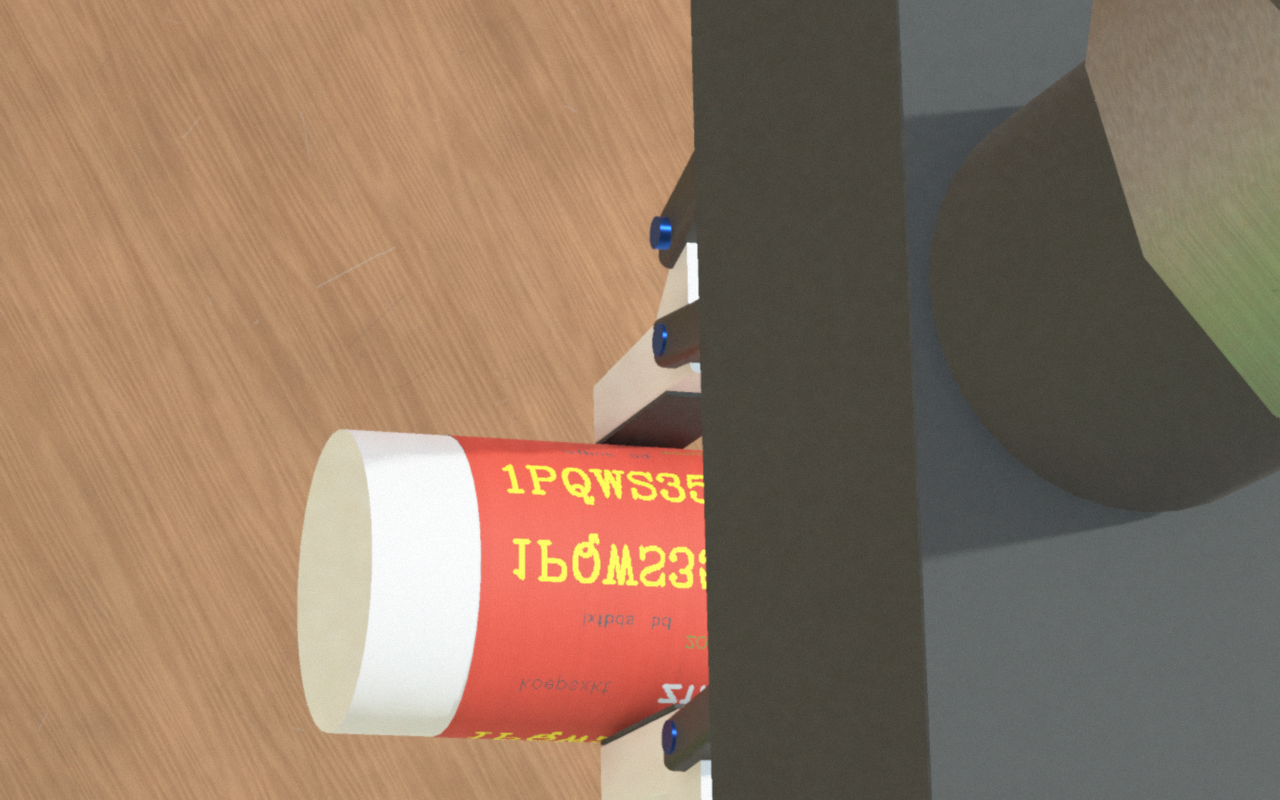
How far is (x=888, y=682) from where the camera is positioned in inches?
14.71

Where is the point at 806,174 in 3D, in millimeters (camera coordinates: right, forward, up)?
(18, 404, 25)

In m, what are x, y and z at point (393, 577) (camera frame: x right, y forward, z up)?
(-0.033, 0.490, -0.024)

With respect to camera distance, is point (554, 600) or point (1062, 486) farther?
point (554, 600)

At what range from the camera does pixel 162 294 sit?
1.494 meters

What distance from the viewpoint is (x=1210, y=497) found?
14.60 inches

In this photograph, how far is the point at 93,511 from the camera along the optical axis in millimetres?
1494

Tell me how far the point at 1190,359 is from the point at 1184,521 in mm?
47

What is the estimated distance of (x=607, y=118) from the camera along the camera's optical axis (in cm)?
149.3

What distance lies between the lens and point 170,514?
149.4 cm

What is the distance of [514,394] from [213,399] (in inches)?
4.82

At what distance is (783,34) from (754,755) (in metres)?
0.081

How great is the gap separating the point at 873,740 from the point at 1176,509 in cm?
3.9

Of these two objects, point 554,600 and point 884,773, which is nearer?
point 884,773

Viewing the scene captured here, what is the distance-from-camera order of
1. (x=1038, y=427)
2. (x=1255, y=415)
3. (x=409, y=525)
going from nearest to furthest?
(x=1255, y=415) → (x=1038, y=427) → (x=409, y=525)

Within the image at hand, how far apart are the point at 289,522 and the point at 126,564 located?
6.8 centimetres

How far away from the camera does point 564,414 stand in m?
1.494

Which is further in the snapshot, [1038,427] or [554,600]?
[554,600]

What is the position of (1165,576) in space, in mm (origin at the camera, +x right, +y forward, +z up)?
(54, 376, -18)

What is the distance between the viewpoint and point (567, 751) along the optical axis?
149.4 cm

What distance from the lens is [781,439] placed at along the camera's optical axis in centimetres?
40.7

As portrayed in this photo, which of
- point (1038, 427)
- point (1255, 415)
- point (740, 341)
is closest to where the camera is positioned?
point (1255, 415)

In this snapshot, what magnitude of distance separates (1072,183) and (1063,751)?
0.061 metres
